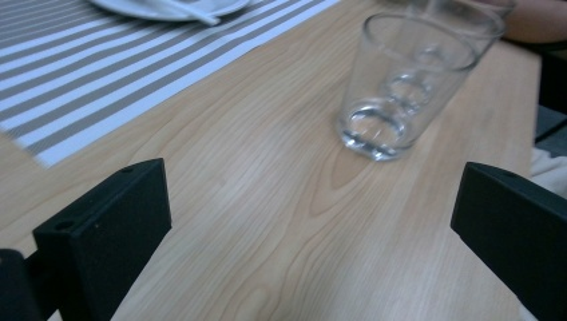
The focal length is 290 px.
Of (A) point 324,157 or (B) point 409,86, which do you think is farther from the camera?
(A) point 324,157

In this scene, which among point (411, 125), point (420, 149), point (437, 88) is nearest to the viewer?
point (437, 88)

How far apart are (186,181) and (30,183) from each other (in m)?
0.090

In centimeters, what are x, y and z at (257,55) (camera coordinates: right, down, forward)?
(-2.7, -11.0, 30.2)

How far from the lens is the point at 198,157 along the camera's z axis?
0.668 ft

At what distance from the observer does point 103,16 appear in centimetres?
31.0

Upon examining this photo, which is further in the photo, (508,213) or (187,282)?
(187,282)

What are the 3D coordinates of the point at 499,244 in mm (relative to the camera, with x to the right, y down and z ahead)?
(57, 22, 76)

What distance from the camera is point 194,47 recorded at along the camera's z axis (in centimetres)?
29.4

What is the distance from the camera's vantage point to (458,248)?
7.27 inches

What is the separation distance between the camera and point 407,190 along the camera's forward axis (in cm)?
21.0

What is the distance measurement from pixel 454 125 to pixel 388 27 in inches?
4.80

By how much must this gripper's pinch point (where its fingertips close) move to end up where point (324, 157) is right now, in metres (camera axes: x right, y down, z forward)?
(0.021, -0.010, 0.106)

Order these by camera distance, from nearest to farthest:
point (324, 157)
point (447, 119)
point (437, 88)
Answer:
point (437, 88) < point (324, 157) < point (447, 119)

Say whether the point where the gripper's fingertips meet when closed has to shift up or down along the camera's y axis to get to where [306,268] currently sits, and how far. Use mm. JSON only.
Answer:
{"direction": "down", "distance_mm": 53}

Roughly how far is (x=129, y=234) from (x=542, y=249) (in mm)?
96

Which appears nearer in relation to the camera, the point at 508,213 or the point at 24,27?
the point at 508,213

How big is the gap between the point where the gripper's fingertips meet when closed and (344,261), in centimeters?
7.9

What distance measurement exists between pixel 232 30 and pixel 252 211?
0.236 meters

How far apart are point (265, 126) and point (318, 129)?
4.4cm

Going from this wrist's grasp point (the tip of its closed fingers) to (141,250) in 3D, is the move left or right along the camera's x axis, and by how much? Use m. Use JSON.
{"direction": "left", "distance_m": 0.047}

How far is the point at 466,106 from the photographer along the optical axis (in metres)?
0.294

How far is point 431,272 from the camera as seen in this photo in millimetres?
171

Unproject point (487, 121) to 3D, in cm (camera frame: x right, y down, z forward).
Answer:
(20.0, -3.9, 28.2)

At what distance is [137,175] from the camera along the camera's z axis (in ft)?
0.247

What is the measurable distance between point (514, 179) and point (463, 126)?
22.5 centimetres

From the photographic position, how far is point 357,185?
20.7 cm
